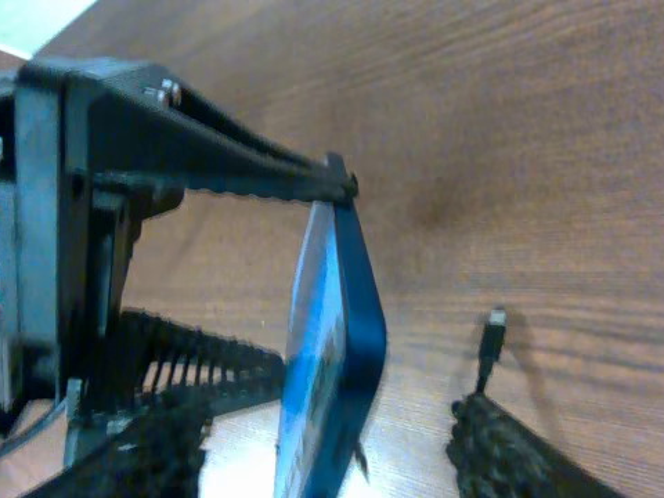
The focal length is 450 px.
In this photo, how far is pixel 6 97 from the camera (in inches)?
3.86

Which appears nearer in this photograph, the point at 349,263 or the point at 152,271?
the point at 349,263

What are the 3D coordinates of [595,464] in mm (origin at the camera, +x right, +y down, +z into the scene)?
(112, 91, 189)

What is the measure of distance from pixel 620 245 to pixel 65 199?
0.207 meters

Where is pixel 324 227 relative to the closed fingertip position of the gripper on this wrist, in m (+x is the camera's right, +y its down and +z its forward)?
(-0.002, -0.041, 0.040)

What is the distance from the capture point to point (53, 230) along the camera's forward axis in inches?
4.18

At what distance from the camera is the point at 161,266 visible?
16.68 inches

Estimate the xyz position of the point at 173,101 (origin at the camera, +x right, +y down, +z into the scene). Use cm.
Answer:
(-4.7, -4.3, 13.2)

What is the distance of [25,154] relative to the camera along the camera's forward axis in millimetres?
99

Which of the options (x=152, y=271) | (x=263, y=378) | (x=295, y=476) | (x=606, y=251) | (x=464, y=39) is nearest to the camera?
(x=295, y=476)

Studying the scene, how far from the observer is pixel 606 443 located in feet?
0.614

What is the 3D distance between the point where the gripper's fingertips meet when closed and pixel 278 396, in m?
0.074

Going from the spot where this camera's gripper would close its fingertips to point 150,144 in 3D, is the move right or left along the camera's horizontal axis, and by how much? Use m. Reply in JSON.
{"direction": "left", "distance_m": 0.043}

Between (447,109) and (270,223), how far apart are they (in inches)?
5.91

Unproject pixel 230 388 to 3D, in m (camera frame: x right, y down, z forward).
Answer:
(-0.036, 0.049, 0.158)

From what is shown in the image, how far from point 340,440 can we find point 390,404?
182mm

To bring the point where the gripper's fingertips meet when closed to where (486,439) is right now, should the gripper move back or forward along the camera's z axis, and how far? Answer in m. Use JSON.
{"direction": "back", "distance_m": 0.017}

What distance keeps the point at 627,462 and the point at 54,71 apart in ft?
0.776

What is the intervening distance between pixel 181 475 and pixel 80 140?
0.074m

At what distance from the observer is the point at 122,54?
0.539 metres

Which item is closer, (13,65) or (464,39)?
(464,39)

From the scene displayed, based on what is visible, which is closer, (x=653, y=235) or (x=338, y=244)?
(x=338, y=244)

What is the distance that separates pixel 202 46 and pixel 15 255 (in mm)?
375

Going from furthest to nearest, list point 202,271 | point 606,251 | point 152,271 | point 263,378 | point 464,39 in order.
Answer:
point 152,271 > point 202,271 > point 464,39 > point 606,251 > point 263,378

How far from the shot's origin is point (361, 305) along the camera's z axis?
86mm

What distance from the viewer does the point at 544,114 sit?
0.718ft

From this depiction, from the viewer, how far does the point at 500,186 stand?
0.229 meters
